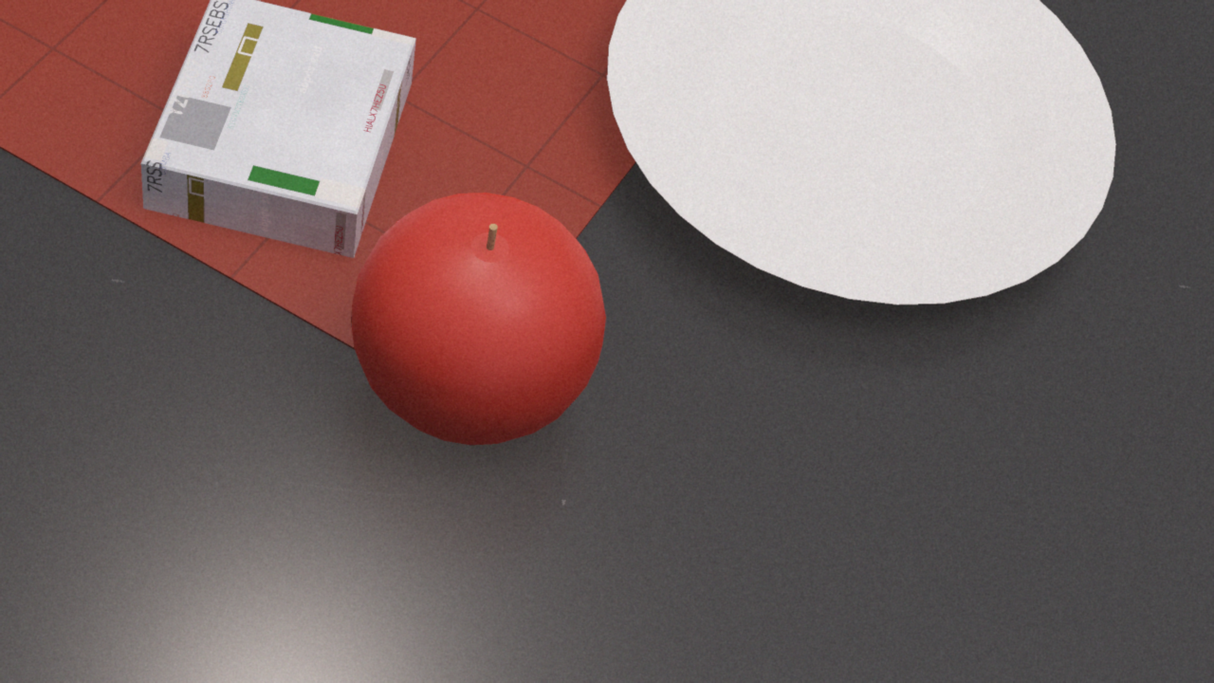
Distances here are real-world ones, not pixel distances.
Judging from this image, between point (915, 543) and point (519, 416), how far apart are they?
0.472 feet

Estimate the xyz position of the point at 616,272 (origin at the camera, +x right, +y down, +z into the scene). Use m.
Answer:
(0.004, -0.024, 0.740)

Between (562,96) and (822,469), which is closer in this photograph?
(822,469)

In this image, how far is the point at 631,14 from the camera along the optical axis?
78.8 centimetres

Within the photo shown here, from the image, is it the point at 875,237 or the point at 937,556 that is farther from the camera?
the point at 875,237

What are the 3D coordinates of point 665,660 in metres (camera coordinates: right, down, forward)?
(0.018, 0.100, 0.653)

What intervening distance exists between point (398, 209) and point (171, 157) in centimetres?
8.3

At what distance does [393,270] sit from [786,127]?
0.204 meters

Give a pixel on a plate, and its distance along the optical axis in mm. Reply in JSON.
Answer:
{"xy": [869, 137], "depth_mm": 789}

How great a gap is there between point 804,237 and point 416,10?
0.580 ft

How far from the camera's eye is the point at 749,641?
66.1 centimetres

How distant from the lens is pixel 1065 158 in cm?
78.3

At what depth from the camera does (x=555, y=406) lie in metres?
0.656

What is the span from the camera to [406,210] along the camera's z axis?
0.741 meters

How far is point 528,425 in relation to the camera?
0.656 m

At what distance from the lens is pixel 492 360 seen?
633 millimetres

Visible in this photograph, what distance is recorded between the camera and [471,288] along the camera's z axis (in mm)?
633

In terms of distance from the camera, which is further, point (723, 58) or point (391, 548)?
point (723, 58)
